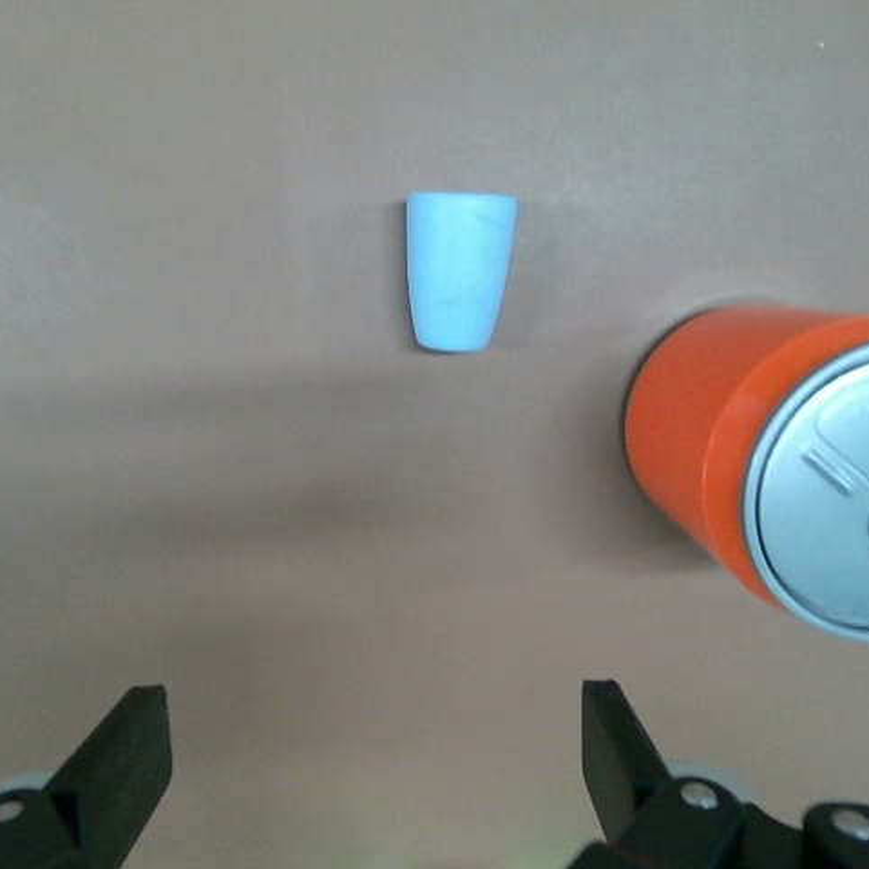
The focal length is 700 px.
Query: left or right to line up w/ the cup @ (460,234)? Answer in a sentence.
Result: Aligning the TCP with the cup @ (460,234) requires a shift to the right.
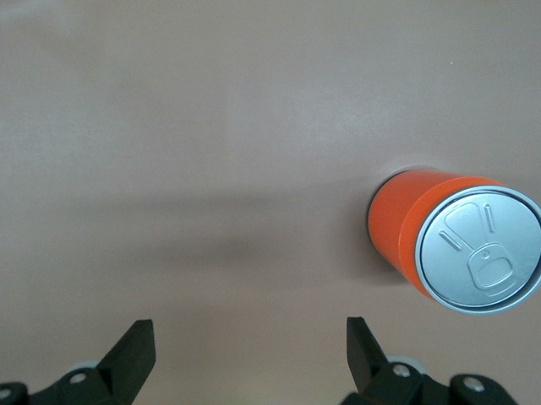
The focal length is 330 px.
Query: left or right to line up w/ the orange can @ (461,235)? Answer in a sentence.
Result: Aligning the TCP with the orange can @ (461,235) requires a shift to the right.
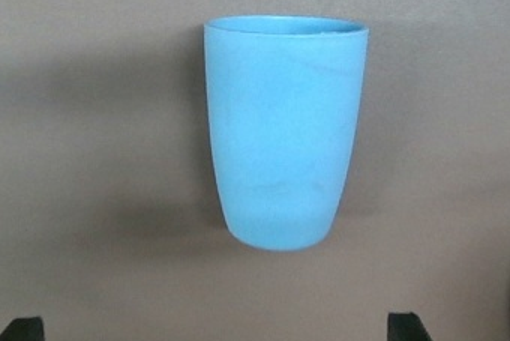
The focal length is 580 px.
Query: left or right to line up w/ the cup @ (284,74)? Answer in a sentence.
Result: Aligning the TCP with the cup @ (284,74) requires a shift to the right.
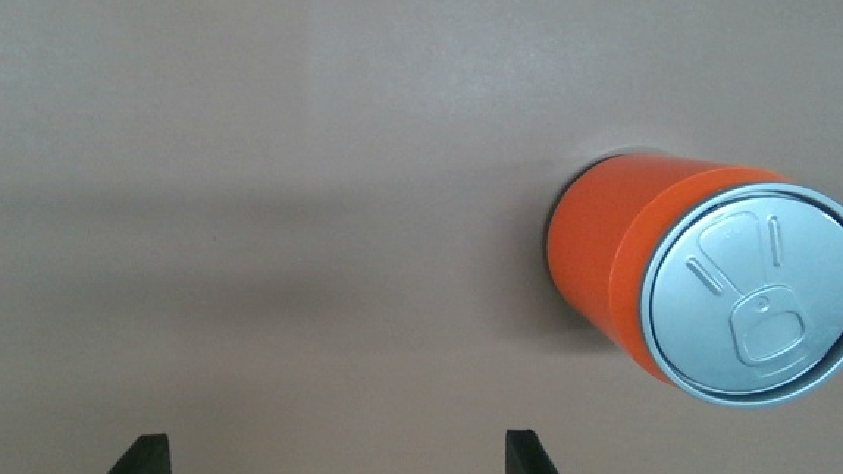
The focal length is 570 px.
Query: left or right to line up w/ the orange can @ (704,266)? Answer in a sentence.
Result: Aligning the TCP with the orange can @ (704,266) requires a shift to the right.
